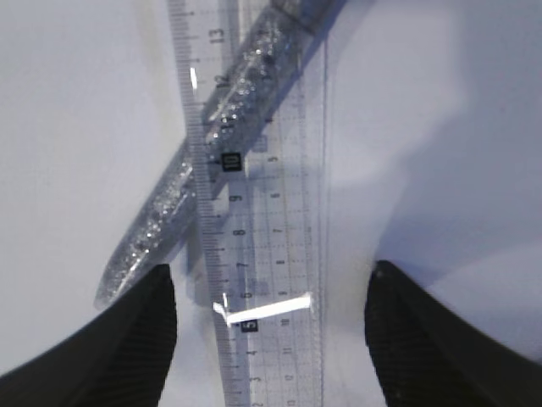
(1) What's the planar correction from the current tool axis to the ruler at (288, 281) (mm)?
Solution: right by 6, down by 3
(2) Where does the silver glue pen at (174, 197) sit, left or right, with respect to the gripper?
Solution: left
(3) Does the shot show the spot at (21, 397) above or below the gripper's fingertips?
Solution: below
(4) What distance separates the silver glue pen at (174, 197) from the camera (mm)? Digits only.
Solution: 115
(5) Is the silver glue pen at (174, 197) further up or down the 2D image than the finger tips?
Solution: up
